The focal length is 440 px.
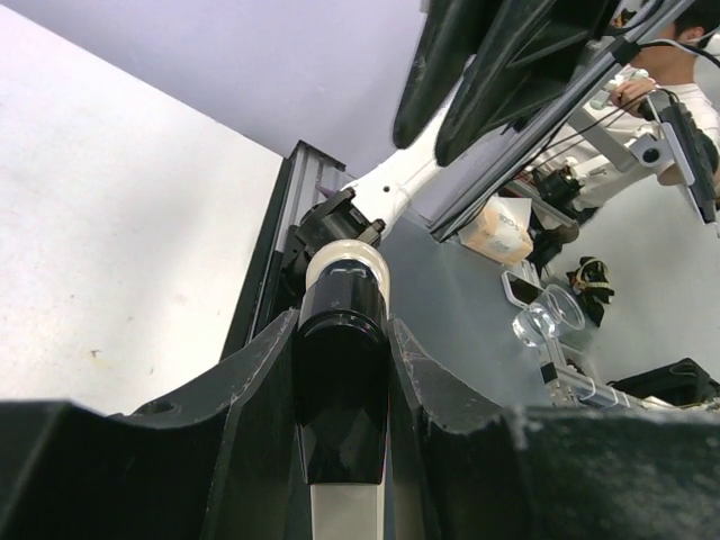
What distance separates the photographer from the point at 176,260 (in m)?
0.490

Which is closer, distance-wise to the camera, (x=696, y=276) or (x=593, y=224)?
(x=696, y=276)

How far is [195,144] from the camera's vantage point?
61.9cm

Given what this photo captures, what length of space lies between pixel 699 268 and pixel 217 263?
2.368 metres

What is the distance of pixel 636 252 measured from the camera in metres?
2.372

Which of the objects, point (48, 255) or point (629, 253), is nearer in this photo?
point (48, 255)

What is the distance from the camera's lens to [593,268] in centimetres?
249.7

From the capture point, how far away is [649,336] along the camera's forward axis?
7.127 ft

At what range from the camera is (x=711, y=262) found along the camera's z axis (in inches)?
80.27

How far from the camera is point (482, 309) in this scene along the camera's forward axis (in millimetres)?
777

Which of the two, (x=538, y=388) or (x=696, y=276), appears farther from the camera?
(x=696, y=276)

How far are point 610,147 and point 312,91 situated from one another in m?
0.480

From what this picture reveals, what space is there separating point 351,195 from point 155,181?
25.7cm

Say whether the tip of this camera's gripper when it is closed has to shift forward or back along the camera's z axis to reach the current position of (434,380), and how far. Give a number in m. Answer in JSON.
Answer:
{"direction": "back", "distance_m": 0.060}

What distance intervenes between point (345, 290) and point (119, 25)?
2.265 ft

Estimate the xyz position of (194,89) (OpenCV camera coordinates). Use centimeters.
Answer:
(-25.5, -28.9, 68.3)

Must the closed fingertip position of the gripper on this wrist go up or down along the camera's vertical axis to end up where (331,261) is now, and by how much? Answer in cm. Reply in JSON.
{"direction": "up", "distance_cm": 2.2}

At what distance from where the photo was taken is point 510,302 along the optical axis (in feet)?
2.761

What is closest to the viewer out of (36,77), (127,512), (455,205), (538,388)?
(127,512)

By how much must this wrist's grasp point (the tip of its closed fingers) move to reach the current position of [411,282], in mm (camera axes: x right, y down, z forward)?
(90, -5, 559)

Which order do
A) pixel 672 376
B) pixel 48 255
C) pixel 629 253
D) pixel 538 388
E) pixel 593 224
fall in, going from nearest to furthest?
pixel 48 255 < pixel 538 388 < pixel 672 376 < pixel 629 253 < pixel 593 224

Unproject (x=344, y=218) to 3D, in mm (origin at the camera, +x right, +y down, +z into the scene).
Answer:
(-13, -58, 457)

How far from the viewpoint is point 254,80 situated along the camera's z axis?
0.671 m

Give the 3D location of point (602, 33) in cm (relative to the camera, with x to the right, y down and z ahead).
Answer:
(10.0, -9.9, 17.8)

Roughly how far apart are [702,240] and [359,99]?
7.158ft

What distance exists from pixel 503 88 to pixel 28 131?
534 millimetres

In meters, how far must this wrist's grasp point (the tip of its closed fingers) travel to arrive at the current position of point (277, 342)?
0.040
